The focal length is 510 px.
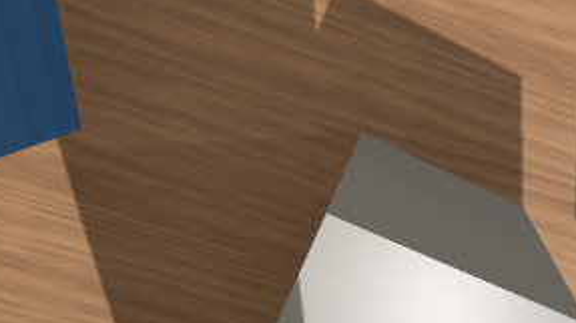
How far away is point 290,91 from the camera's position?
0.126m

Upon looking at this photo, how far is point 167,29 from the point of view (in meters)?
0.129

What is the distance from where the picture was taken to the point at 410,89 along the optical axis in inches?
4.67

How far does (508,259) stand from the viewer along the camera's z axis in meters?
0.083

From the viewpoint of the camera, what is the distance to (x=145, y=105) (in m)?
0.136

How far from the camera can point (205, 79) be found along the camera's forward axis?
0.130 metres

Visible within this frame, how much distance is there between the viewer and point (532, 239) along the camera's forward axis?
0.098m
